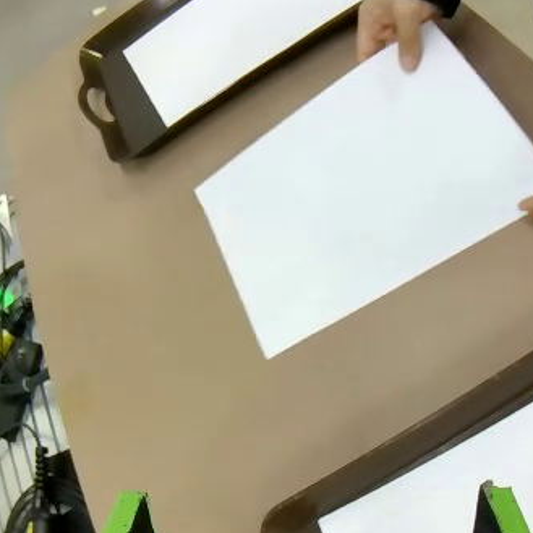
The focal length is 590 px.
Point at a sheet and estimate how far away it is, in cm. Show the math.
Location: (396, 169)
Endpoints: (229, 267), (500, 104)
Size in the image = sqrt((500 - 229)^2 + (267 - 104)^2) = 316 px
Real size: about 30.3 cm
Depth = focal length * real size / size in the image = 590 * 30.3 / 316 = 56.6 cm
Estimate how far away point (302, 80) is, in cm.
60.1
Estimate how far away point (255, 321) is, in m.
0.524
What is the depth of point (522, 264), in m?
0.456
